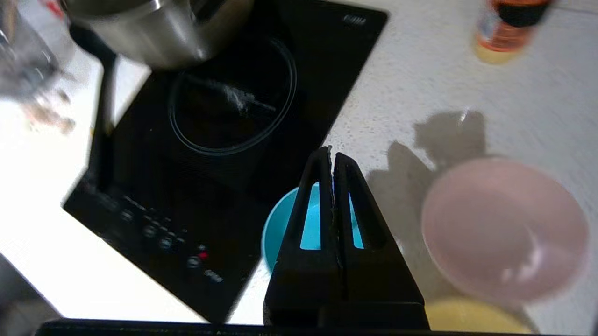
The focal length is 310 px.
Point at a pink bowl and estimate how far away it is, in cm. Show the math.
Pixel: (505, 228)
Endpoints: (481, 299), (527, 166)
Span in the image = √((527 − 481)² + (299 − 166)²) = 141 px
Physical span ≈ 12.7 cm
Depth = focal length × physical span / span in the image = 310 × 12.7 / 141 = 27.9 cm
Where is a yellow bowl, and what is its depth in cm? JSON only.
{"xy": [472, 320], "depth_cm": 27.1}
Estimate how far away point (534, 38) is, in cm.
32.3
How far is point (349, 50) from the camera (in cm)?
37.5
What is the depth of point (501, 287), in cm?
26.4
